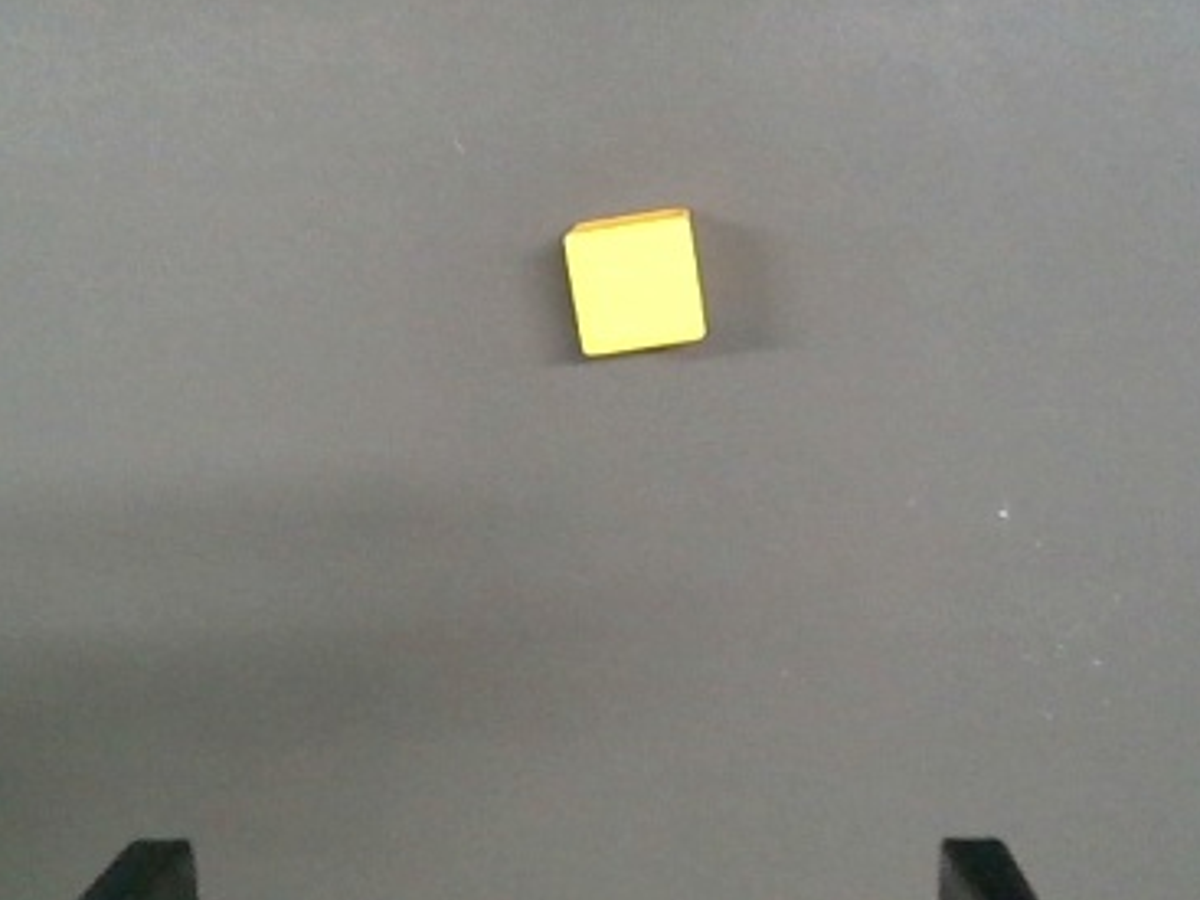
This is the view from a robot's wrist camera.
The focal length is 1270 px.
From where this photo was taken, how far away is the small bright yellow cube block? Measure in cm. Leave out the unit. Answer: 50.8
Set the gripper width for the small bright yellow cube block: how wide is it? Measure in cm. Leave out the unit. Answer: 5.0
